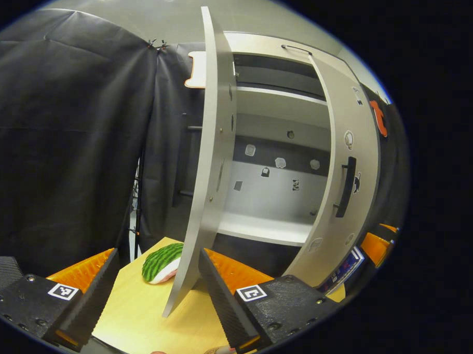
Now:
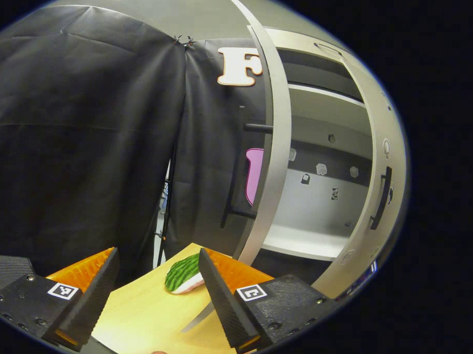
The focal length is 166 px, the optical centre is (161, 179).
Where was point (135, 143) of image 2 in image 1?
[106, 144]
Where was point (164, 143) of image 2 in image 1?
[133, 144]
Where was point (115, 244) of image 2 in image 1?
[91, 241]
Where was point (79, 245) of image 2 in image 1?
[59, 242]
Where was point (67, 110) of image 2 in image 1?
[45, 114]
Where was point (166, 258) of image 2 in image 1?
[142, 251]
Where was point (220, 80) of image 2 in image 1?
[187, 83]
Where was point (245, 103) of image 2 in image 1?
hidden
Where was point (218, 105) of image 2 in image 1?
[185, 107]
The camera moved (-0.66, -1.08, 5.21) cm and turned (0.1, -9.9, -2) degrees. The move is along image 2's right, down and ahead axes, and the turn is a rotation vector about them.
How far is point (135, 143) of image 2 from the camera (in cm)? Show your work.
Match in image 1: (106, 144)
Lens distortion: too large to triangulate
Depth ~ 57.6 cm
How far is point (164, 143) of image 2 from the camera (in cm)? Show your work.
Match in image 1: (133, 144)
Lens distortion: too large to triangulate
Depth ~ 69.8 cm
